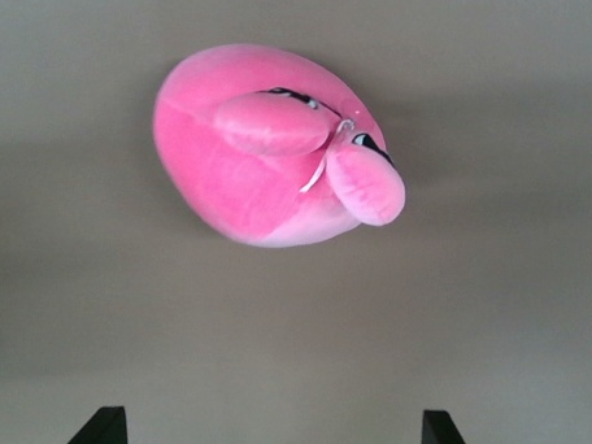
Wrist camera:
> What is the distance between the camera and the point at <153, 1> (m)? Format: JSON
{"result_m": 0.420}
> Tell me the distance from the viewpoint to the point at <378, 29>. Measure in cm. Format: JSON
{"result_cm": 43.3}
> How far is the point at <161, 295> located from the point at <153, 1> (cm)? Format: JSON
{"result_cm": 27.9}
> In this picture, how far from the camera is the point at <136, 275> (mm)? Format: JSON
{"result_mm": 518}
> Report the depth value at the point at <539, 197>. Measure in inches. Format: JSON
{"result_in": 19.6}
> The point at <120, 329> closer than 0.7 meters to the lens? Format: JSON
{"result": true}
